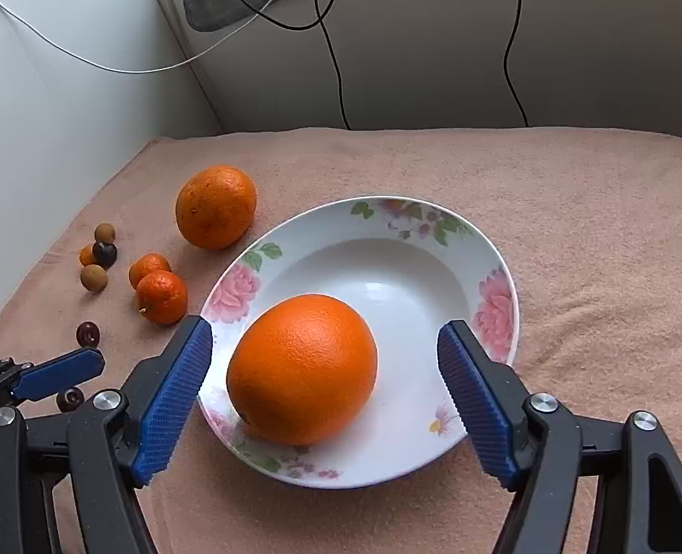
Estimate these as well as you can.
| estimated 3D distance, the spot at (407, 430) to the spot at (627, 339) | 13.0 cm |
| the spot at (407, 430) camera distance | 16.4 cm |
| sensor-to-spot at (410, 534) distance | 14.7 cm |
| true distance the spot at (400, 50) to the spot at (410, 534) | 46.0 cm |
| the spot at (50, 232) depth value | 38.9 cm |
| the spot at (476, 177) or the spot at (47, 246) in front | The spot at (476, 177) |
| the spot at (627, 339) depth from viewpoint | 16.8 cm |
